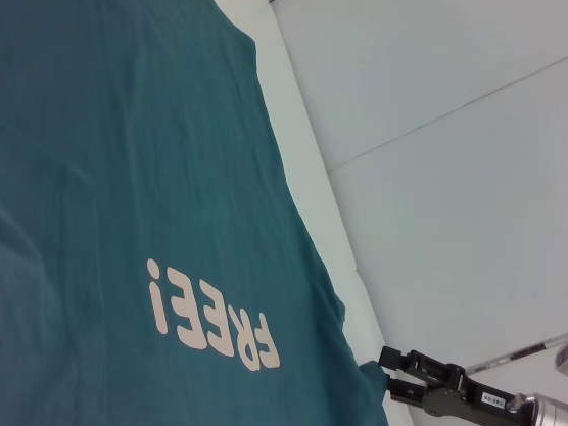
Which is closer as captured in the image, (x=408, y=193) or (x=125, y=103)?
(x=125, y=103)

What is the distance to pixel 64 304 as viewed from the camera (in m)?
0.29

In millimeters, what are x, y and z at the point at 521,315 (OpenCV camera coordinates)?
(314, 136, 833)

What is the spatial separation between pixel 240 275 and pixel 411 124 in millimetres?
581

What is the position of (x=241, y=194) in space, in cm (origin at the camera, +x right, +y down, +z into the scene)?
(-4.0, -1.7, 58.9)

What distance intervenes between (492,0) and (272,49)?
1.173 feet

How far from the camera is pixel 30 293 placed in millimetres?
250

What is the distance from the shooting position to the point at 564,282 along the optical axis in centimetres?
82.3

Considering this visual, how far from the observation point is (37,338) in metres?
0.26

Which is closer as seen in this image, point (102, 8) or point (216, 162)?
point (102, 8)

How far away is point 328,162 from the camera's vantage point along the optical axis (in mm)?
1040

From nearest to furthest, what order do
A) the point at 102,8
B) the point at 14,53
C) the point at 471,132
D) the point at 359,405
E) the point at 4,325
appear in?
the point at 4,325 → the point at 14,53 → the point at 102,8 → the point at 359,405 → the point at 471,132

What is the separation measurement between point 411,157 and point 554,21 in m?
0.29

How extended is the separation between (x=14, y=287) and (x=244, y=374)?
0.23m

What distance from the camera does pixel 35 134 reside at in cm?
32.7

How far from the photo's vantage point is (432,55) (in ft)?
3.35

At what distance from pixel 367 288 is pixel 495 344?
0.646 ft

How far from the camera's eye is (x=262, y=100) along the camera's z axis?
2.618 feet

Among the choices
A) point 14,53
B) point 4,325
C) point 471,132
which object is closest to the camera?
point 4,325

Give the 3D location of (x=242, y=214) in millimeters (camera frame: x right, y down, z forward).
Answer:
(-38, 1, 569)

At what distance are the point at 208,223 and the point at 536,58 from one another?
676 mm

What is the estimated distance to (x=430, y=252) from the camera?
916 millimetres

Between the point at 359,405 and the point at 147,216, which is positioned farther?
the point at 359,405
